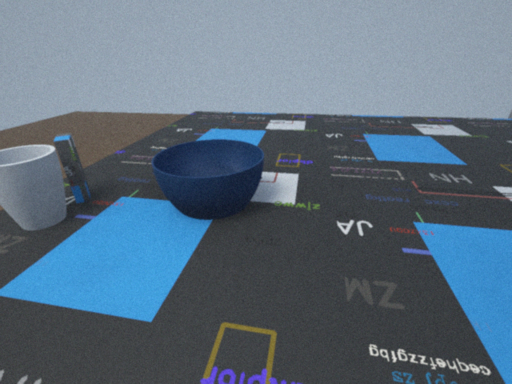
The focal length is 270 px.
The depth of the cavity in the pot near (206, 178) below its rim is 4.6cm.
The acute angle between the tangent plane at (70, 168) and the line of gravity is 0°.
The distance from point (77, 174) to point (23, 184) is 5.9cm.
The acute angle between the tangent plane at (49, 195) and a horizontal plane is 81°.
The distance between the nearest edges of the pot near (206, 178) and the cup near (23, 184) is 8.2cm.
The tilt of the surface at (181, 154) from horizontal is 84°.
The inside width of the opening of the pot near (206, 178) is 10.8cm.
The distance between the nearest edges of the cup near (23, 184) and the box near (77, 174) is 0.5cm.
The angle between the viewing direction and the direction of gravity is 62°.
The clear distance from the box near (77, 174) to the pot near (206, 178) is 8.2cm.
